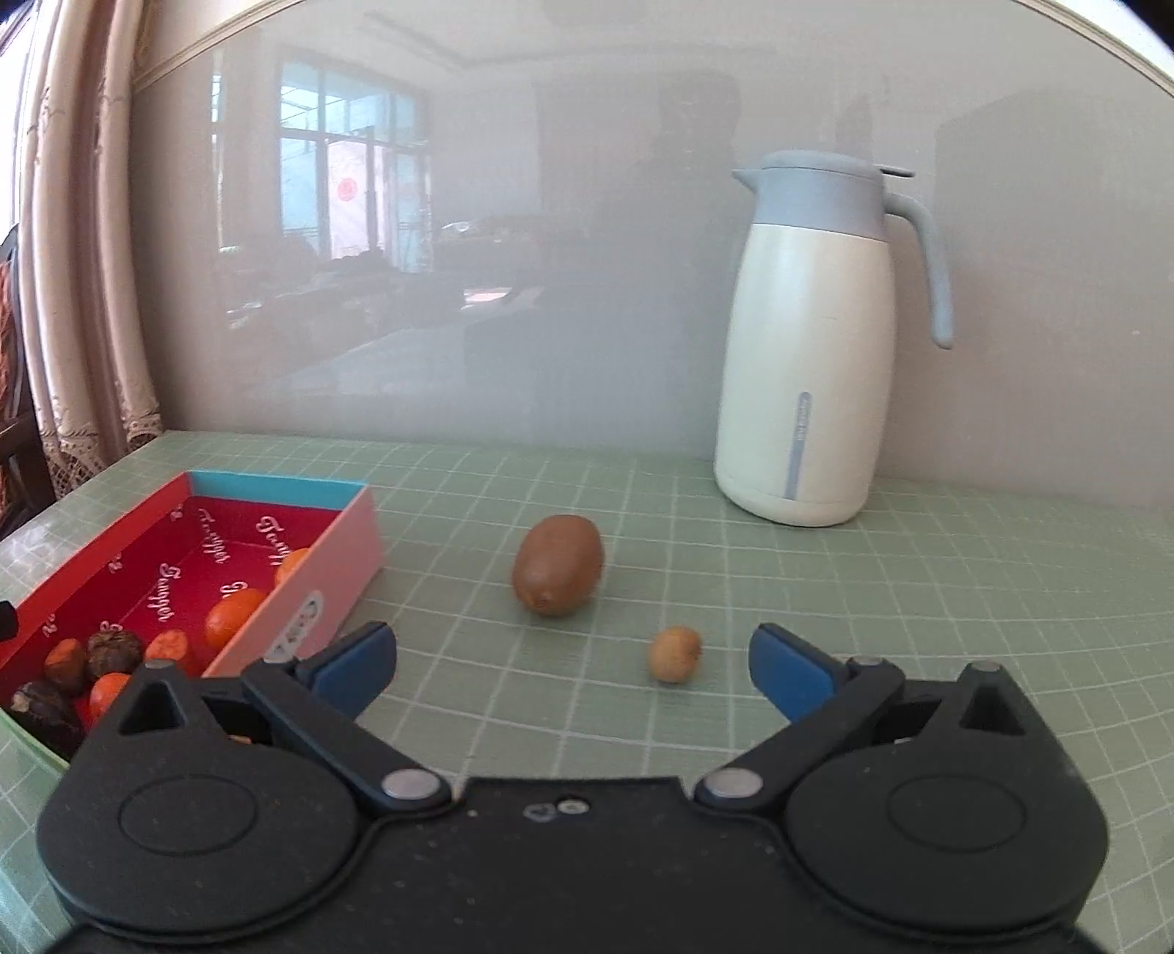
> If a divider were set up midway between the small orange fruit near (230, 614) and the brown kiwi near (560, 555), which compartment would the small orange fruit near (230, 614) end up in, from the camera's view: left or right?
Left
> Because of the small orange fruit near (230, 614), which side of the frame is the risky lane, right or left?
Left
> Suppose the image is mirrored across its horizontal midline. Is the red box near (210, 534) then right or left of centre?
Left
